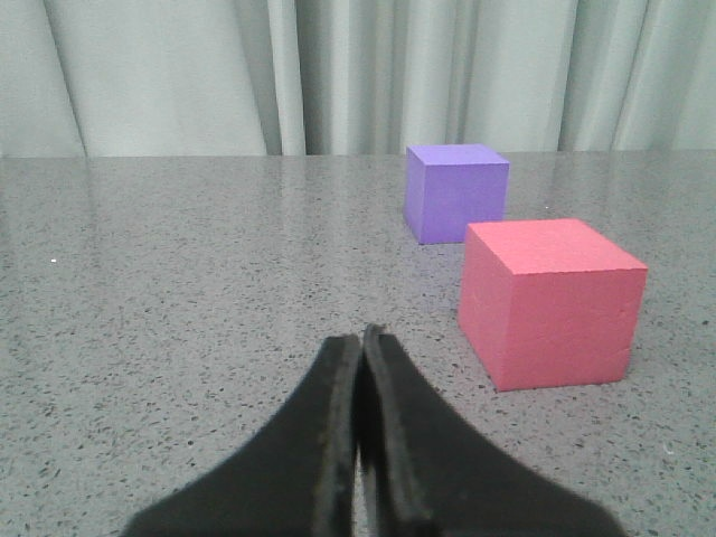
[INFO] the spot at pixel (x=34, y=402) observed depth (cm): 24
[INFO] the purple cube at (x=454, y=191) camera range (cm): 39
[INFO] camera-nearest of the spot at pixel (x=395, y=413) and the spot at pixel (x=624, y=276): spot at pixel (x=395, y=413)
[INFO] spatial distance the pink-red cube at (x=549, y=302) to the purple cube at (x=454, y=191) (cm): 17
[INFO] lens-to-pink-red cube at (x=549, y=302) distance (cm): 23
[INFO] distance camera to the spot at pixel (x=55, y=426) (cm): 22
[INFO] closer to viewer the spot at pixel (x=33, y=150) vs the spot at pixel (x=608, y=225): spot at pixel (x=608, y=225)
